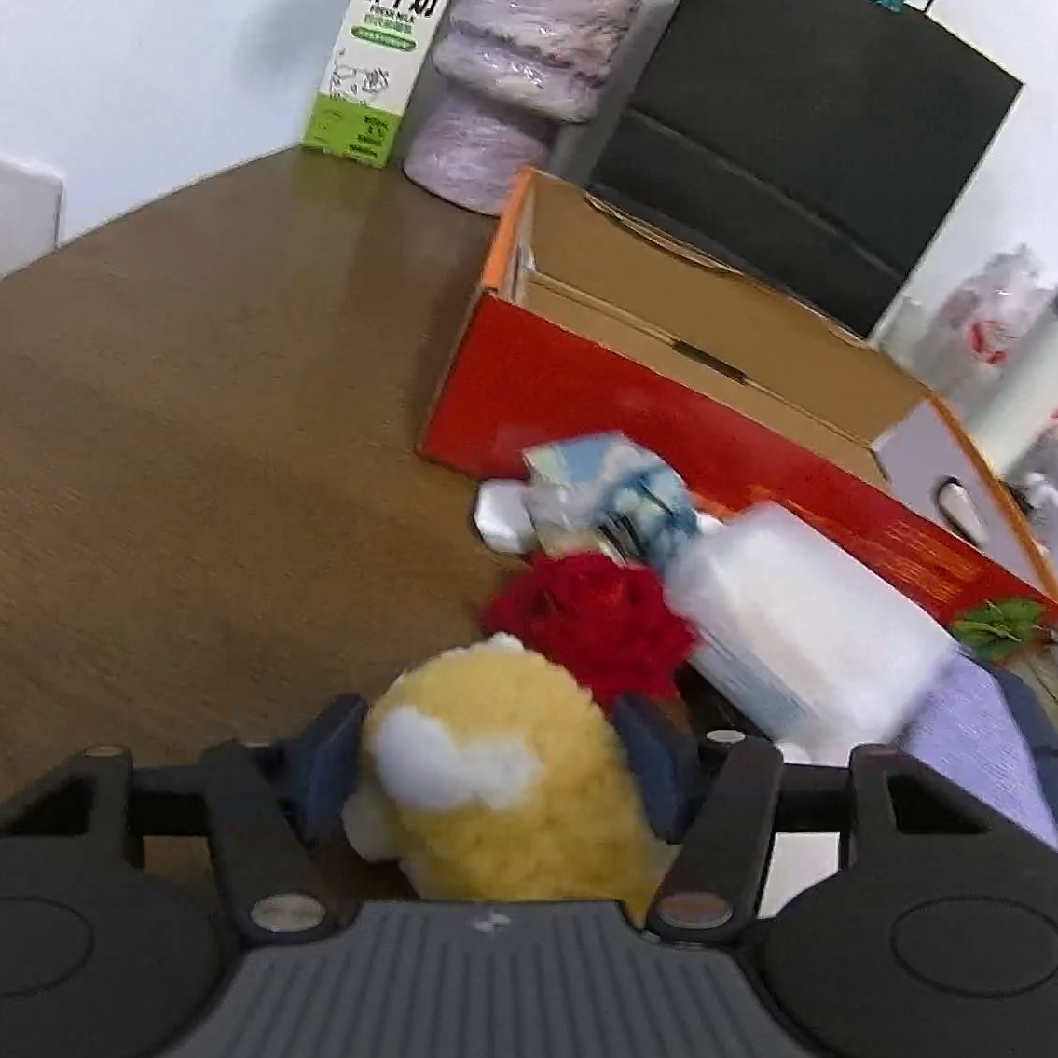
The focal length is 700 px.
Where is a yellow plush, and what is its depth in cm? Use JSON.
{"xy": [498, 787], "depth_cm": 11.2}
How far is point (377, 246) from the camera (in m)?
0.379
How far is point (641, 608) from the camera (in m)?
0.188
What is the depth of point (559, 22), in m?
0.378
